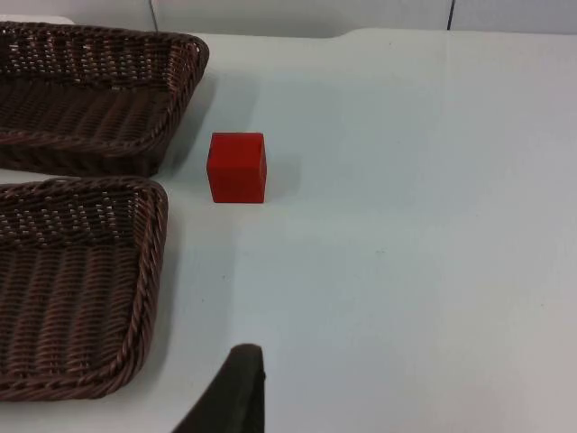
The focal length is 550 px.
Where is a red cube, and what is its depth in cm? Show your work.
Pixel: (236, 166)
Edges: (236, 133), (236, 202)
Size in pixels = 202 - 133 = 69 px
Physical size ≈ 6.6 cm
Depth = focal length × physical size / size in pixels = 550 × 6.6 / 69 = 52.6 cm
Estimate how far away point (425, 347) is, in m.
0.424
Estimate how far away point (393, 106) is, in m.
0.617
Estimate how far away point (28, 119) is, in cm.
60.7
